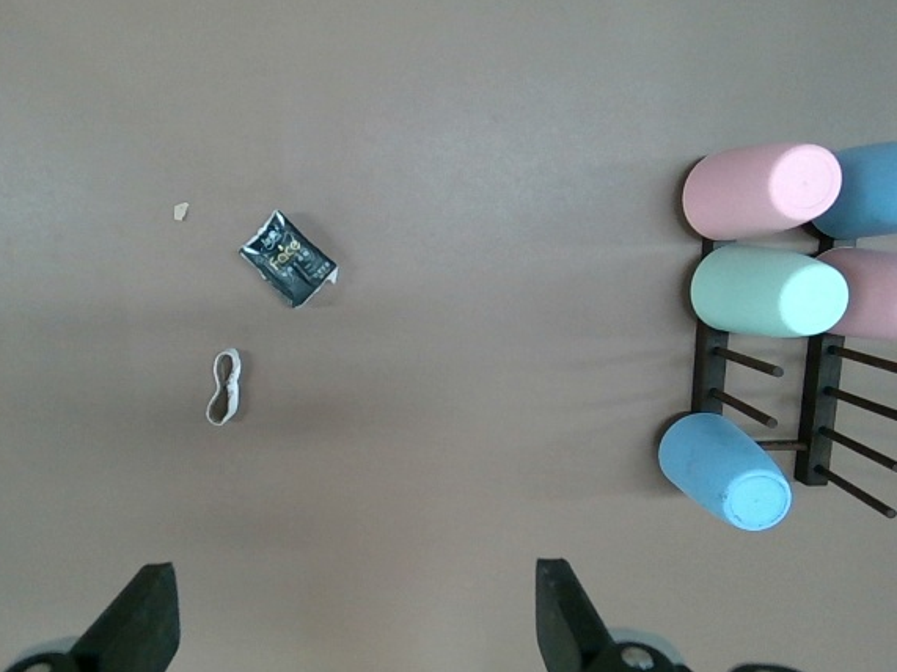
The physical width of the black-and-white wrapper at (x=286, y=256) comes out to 3 inches.
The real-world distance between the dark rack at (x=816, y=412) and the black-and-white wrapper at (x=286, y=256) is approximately 20 inches.
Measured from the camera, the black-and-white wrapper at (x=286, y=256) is 21 inches away.
